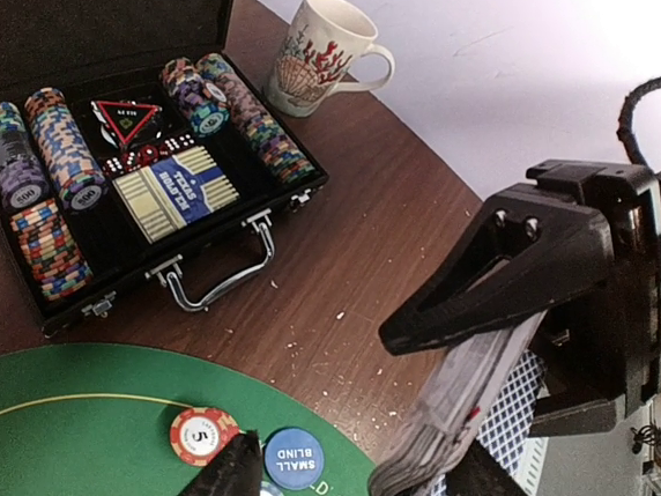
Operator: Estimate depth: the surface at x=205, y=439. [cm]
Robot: 22.8
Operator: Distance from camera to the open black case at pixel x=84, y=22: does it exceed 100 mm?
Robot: yes
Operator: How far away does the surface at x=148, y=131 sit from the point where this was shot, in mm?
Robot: 325
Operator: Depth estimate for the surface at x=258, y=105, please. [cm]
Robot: 37.4
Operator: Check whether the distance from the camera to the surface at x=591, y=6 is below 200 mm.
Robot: no
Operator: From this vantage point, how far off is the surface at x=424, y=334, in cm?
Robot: 11.6
